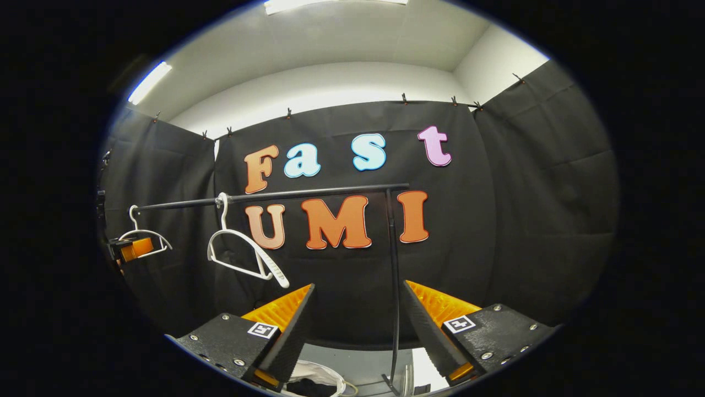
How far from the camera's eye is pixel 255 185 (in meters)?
1.05

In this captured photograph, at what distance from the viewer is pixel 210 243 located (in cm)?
36.3

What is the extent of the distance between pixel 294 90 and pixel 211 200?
1427 millimetres

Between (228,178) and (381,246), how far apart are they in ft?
4.04

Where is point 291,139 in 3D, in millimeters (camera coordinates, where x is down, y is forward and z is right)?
(-484, 1064, -411)

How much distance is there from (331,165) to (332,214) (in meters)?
0.33

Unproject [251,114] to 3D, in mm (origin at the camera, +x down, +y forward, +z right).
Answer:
(-869, 1164, -885)

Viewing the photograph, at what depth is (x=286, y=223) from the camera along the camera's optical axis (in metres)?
1.00

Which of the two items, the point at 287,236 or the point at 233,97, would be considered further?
the point at 233,97

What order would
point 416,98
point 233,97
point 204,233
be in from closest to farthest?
point 204,233
point 416,98
point 233,97

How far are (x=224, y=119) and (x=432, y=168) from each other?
189.5 cm

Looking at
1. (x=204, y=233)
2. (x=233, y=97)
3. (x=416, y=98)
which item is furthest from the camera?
(x=233, y=97)

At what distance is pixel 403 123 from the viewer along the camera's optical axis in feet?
3.25

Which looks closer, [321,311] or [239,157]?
[321,311]

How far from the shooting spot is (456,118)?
0.97 m

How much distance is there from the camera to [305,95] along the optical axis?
1167 mm

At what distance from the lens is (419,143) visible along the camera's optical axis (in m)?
0.97

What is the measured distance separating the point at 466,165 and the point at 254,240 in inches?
59.66

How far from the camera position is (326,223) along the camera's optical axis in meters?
0.97

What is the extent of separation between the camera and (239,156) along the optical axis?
109.8 centimetres

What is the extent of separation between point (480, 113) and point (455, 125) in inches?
13.35

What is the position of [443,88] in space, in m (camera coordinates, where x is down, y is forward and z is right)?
(-1.160, 1.089, 0.816)

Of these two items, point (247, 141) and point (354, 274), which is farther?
point (247, 141)
